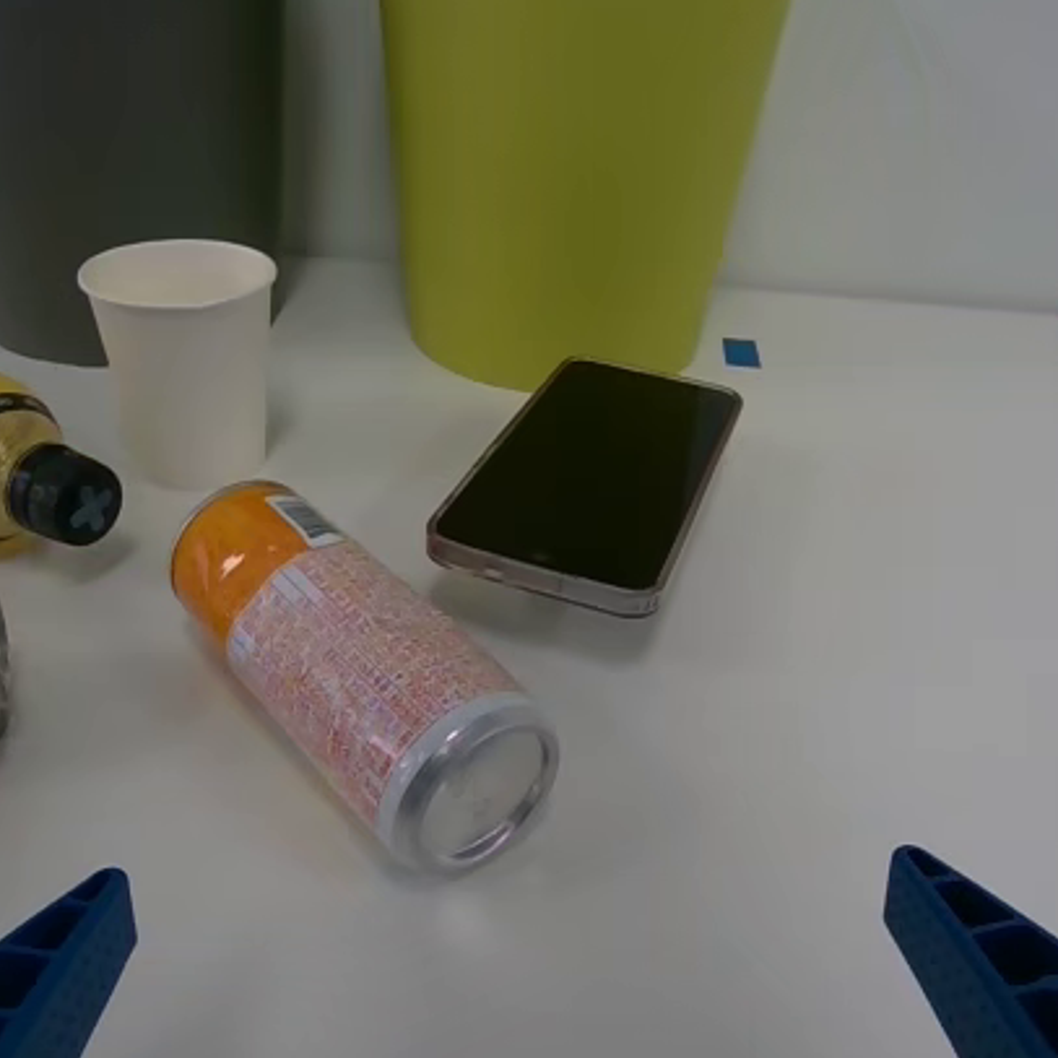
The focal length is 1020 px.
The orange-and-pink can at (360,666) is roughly 53 mm across.
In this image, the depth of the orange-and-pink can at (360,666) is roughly 260 mm.
